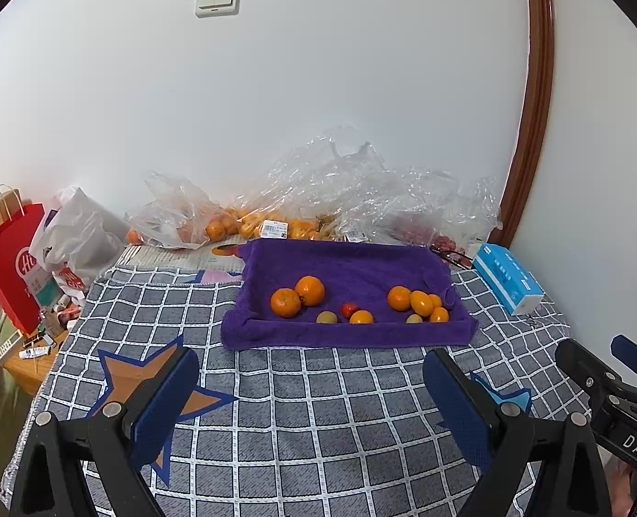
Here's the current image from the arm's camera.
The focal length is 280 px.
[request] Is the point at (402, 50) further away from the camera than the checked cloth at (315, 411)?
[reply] yes
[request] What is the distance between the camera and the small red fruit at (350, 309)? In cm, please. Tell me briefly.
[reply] About 39.1 centimetres from the camera.
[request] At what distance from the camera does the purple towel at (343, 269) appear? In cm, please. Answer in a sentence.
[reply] That's 49.9 centimetres.
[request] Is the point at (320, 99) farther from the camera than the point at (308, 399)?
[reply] yes
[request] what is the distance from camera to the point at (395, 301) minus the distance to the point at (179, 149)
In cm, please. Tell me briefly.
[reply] Just about -11.2 centimetres.
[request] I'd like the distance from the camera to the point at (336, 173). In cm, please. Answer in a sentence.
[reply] It's roughly 56.1 centimetres from the lens.
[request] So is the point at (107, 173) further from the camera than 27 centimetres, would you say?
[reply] yes
